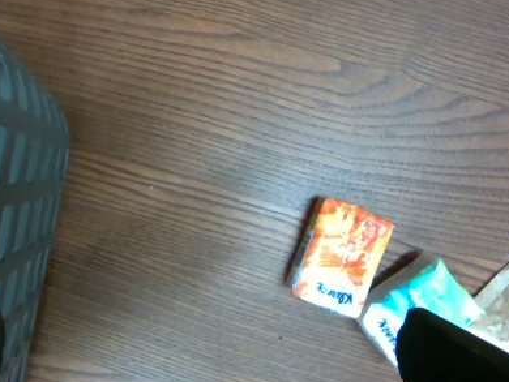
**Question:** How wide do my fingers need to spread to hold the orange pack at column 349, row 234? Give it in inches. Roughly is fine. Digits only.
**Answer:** 2

